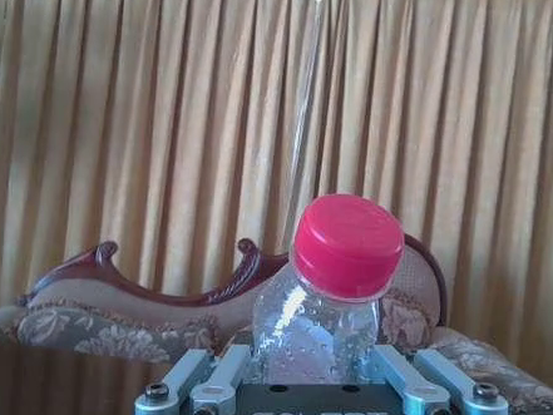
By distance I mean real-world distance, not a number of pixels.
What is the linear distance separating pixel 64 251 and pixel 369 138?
168.5 centimetres

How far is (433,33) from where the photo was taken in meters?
2.54

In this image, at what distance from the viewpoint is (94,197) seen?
8.389 feet

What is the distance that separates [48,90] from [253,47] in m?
1.09

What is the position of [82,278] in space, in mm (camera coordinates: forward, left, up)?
(1947, 775, -287)

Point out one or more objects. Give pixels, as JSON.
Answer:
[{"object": "bottle", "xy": [325, 315]}]

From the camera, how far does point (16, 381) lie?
0.63 metres

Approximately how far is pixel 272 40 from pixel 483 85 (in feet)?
3.62

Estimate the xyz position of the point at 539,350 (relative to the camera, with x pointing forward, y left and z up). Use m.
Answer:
(2.441, -1.339, -0.728)

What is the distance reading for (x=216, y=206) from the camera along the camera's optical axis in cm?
249.3

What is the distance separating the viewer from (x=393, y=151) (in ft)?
8.22

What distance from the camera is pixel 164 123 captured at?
2.52 metres

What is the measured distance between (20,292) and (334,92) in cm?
193.0

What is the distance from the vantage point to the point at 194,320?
5.872 ft

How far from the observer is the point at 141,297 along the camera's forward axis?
1940mm
